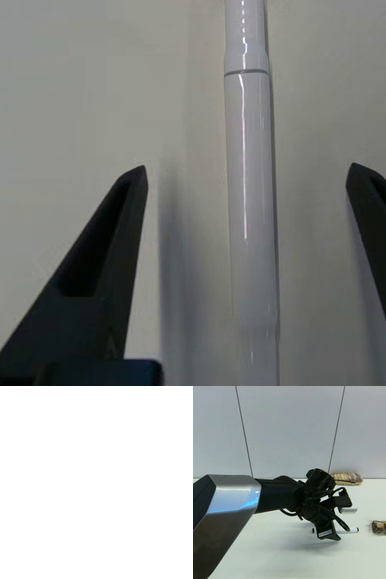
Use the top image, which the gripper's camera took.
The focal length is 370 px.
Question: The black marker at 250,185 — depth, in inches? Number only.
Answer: 5.3

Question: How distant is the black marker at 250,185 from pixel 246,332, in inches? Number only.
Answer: 2.1

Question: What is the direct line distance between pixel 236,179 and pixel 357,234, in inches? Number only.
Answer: 1.9

